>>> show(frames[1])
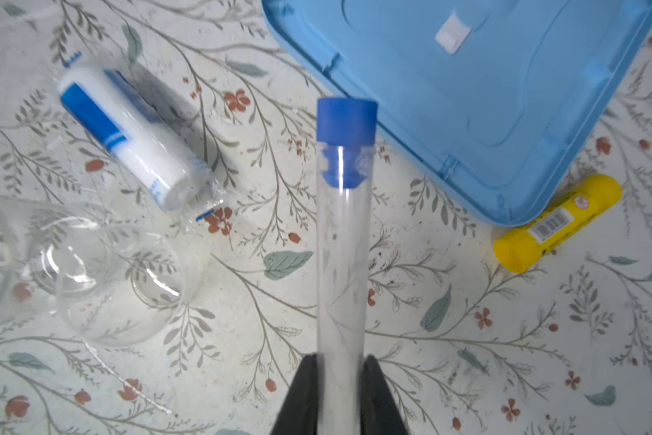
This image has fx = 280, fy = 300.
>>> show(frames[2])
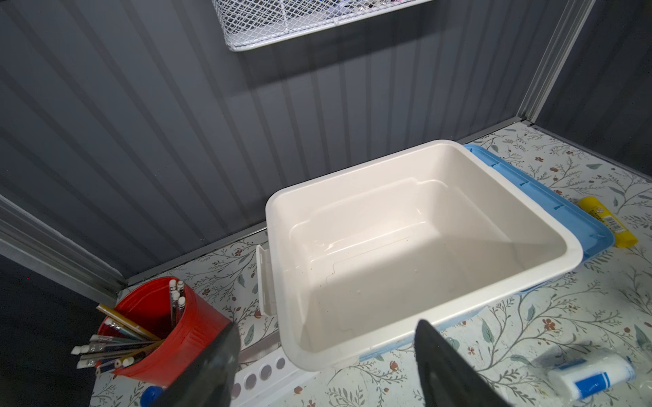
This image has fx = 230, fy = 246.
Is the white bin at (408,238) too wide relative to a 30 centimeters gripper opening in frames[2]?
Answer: No
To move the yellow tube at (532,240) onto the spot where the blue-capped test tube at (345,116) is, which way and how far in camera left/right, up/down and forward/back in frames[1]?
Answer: 12.7 centimeters left / 3.9 centimeters up / 12.4 centimeters back
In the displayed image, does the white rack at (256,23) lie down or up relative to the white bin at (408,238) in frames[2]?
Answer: Up
